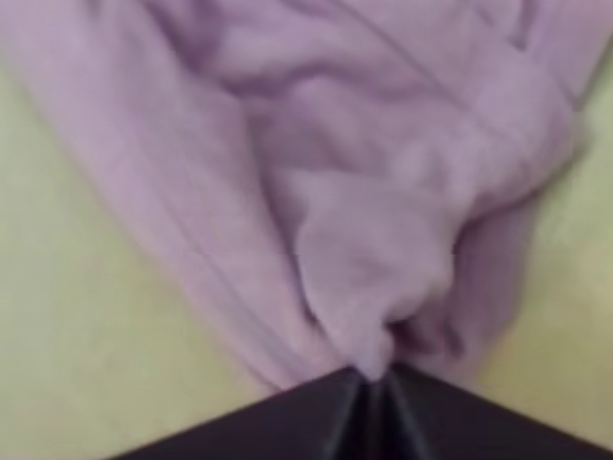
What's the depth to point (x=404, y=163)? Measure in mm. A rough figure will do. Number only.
190
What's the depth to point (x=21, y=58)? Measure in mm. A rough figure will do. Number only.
228
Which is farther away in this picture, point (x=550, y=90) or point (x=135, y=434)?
point (x=135, y=434)
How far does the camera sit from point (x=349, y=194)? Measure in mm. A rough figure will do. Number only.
189
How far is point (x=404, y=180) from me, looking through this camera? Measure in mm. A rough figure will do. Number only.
188
